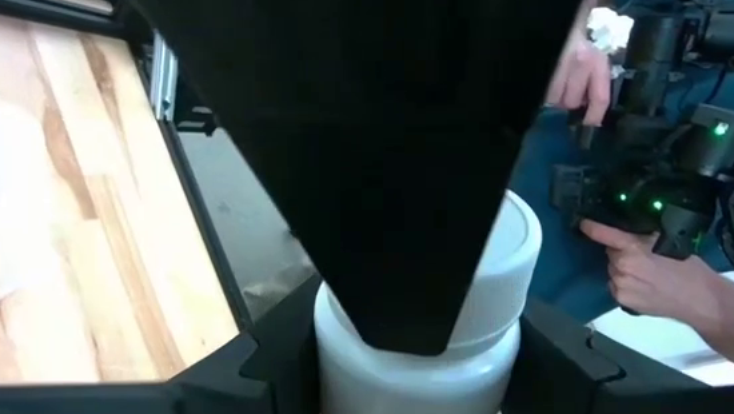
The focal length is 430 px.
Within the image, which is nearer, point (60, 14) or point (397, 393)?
point (397, 393)

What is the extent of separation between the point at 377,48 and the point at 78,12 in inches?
24.74

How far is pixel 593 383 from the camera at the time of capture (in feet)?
0.19

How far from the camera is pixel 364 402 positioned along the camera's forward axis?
0.249ft

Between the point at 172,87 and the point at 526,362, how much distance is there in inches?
22.42

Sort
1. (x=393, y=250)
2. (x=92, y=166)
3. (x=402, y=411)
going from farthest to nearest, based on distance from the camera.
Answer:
(x=92, y=166), (x=402, y=411), (x=393, y=250)

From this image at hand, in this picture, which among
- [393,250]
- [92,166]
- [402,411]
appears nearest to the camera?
[393,250]

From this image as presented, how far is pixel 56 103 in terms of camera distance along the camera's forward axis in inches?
18.04

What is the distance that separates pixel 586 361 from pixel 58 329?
1.391ft

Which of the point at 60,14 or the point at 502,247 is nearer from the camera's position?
the point at 502,247

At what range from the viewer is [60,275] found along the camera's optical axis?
0.38 m

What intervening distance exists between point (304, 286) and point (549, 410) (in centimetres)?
5.4

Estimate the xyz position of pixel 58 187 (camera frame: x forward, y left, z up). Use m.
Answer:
(0.415, 0.300, 0.019)

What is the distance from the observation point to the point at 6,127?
1.341 ft

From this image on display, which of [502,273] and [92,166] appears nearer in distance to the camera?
[502,273]

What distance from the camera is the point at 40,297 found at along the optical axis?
0.36 meters

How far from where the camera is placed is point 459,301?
0.198ft

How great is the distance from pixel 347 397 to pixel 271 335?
19 mm

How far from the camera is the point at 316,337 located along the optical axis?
8.0 cm

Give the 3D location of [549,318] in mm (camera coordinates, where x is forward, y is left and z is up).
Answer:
(79, -34, -21)

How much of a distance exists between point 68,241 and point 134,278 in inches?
2.62

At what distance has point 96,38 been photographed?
1.772 ft

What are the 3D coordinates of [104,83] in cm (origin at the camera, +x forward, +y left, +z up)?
(51.6, 31.4, 14.8)
